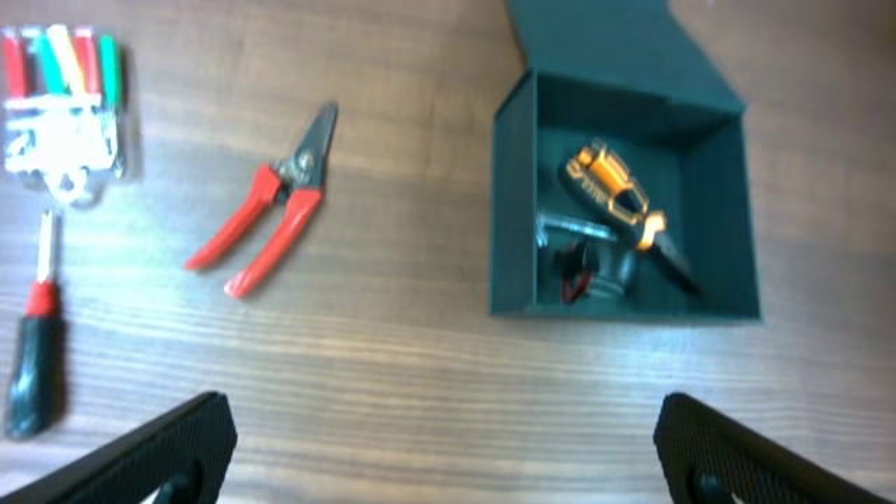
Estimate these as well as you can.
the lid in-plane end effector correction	right by 146 millimeters / up by 64 millimeters
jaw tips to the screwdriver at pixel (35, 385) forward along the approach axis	142 millimeters
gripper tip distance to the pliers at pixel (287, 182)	290 millimeters
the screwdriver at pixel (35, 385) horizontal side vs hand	left
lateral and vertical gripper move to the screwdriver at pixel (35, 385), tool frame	left by 254 millimeters / down by 123 millimeters
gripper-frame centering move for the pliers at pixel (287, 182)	left by 122 millimeters / down by 31 millimeters
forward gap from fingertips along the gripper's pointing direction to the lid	360 millimeters
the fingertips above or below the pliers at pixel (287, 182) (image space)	below
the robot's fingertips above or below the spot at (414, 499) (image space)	above
